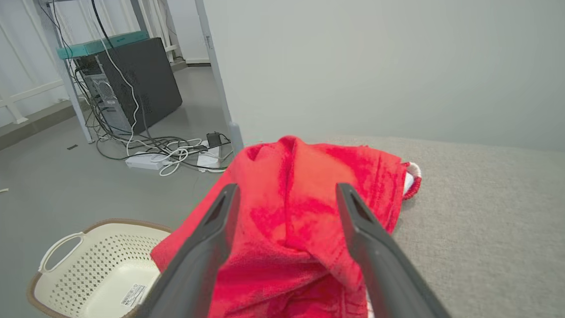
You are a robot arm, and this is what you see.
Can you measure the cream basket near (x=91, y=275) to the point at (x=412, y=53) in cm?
The segment joining the cream basket near (x=91, y=275) and the point at (x=412, y=53) has a length of 93.1 centimetres.

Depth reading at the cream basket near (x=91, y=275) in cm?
The camera depth at the cream basket near (x=91, y=275) is 61.7 centimetres.

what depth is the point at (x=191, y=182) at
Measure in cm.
The camera sees the point at (x=191, y=182) at a depth of 95.8 centimetres.

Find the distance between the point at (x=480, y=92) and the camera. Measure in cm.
The point at (x=480, y=92) appears at a camera distance of 49.7 centimetres.

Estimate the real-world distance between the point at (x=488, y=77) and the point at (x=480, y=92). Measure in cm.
The vector from the point at (x=488, y=77) to the point at (x=480, y=92) has a length of 3.4 centimetres.

